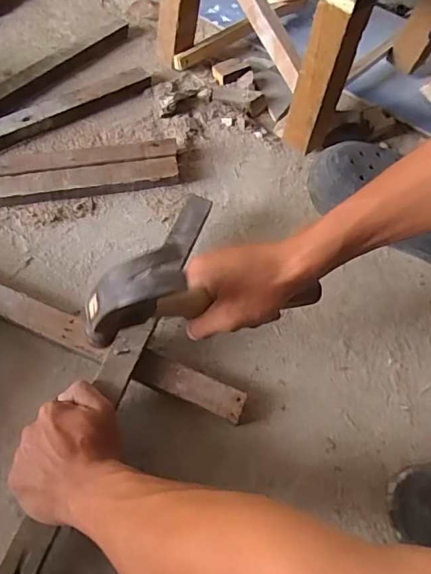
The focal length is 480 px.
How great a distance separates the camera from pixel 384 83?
75.3cm

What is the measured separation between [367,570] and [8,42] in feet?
2.650

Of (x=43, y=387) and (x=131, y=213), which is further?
(x=131, y=213)

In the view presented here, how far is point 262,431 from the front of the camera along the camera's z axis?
50.1 cm

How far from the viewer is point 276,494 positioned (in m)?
0.479

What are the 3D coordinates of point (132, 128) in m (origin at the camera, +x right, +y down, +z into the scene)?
(-0.118, -0.223, 0.656)

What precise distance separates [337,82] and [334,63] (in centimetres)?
6.2

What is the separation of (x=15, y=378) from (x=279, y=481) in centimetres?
28.3

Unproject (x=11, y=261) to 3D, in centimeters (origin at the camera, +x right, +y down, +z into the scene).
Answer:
(-24.2, -3.1, 54.5)

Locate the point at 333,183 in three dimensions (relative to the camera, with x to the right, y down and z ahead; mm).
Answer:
(134, -122, 577)

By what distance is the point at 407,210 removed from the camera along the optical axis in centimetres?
36.2

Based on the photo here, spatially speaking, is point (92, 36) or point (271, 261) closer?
point (271, 261)

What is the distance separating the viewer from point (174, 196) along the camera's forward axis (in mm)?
613

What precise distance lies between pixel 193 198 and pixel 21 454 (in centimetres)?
32.1

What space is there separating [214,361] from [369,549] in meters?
0.357

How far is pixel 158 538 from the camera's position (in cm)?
24.3

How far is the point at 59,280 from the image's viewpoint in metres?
0.544

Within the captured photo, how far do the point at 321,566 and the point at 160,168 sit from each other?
0.506 metres

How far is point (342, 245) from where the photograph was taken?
0.374 metres

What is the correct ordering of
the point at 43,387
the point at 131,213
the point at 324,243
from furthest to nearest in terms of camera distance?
the point at 131,213
the point at 43,387
the point at 324,243

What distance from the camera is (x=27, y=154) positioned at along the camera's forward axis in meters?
0.608

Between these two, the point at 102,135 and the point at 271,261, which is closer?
the point at 271,261

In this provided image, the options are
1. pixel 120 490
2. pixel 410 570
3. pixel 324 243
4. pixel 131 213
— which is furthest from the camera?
pixel 131 213
